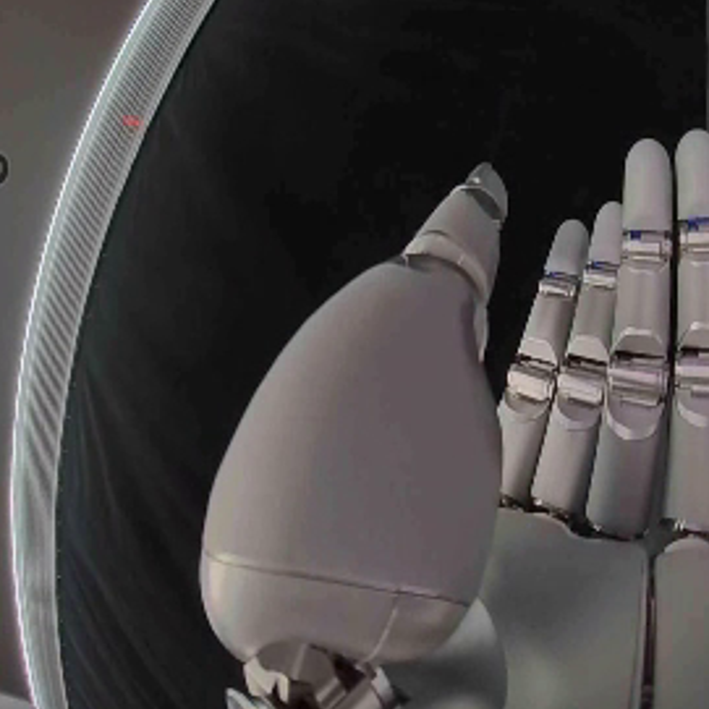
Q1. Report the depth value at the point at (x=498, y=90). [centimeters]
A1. 61.1 centimetres.

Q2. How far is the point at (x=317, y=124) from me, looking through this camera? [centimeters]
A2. 78.7 centimetres.

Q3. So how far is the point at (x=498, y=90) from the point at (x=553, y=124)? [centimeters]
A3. 13.5 centimetres.

